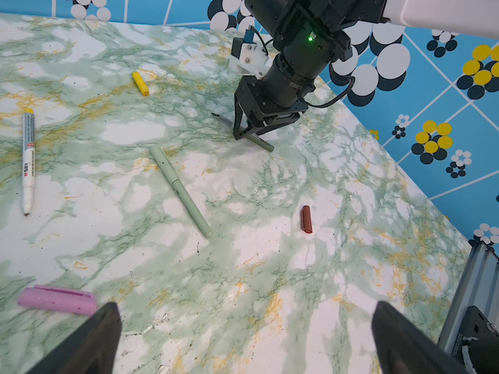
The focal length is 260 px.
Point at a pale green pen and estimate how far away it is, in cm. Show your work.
Pixel: (156, 151)
Edges: (151, 145), (210, 236)
Apparent size = √((210 − 151)² + (236 − 145)²) = 108 px
True size ≈ 13.8 cm
Depth = focal length × true size / apparent size = 260 × 13.8 / 108 = 33.2 cm
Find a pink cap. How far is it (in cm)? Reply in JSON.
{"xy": [46, 297], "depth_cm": 21.5}
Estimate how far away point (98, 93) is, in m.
0.37
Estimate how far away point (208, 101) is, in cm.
46.4
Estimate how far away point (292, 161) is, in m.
0.47
